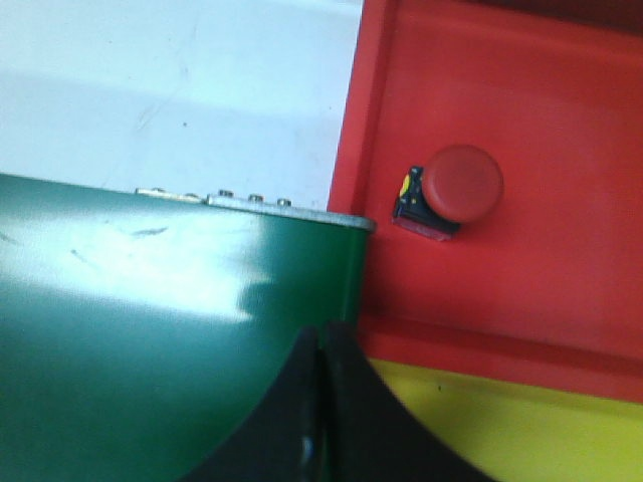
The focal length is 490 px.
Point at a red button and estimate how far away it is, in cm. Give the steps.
Pixel: (463, 186)
Edges: (422, 184), (502, 184)
Apparent span = 502 − 422 = 80 px
Real span ≈ 3.7 cm
Distance = focal length × real span ÷ apparent span = 490 × 3.7 ÷ 80 = 22.7 cm
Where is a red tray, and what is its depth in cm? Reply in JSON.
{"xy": [529, 300], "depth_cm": 29.6}
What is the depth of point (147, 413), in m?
0.213
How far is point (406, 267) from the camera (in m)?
0.294
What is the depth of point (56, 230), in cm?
22.0
